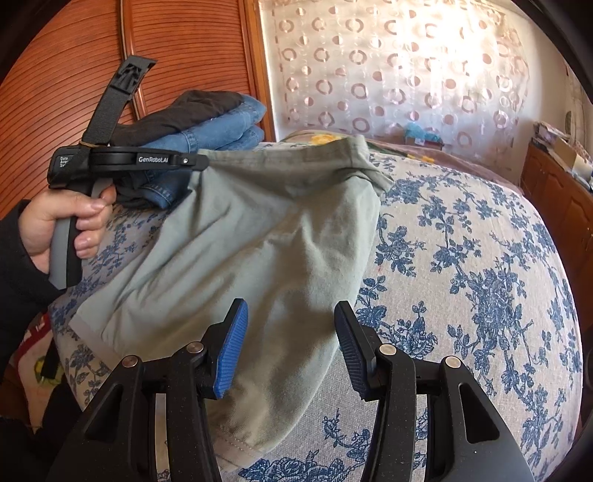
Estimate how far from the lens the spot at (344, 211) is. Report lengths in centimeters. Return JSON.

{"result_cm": 17.6}

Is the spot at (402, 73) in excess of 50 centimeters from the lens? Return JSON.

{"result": true}

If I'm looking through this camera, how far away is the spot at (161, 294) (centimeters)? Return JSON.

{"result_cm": 15.0}

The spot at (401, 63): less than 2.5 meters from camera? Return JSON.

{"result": true}

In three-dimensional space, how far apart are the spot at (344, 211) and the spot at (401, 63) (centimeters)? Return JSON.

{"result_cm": 193.9}

